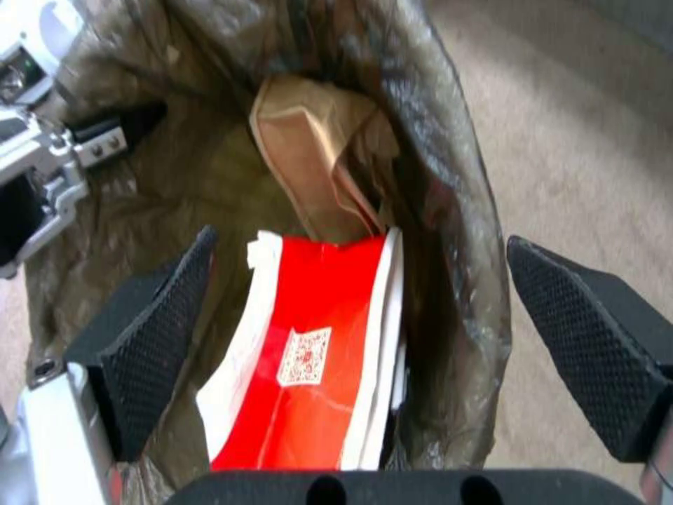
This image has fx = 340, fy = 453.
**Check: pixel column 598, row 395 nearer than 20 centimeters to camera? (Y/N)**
Y.

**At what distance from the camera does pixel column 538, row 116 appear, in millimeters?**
612 millimeters.

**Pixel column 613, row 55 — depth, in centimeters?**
61.3 centimeters.

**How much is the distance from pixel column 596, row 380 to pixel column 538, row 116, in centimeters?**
64.0 centimeters.

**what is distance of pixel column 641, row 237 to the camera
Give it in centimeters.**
47.5 centimeters.

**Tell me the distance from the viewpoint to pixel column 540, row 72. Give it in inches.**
25.6 inches.

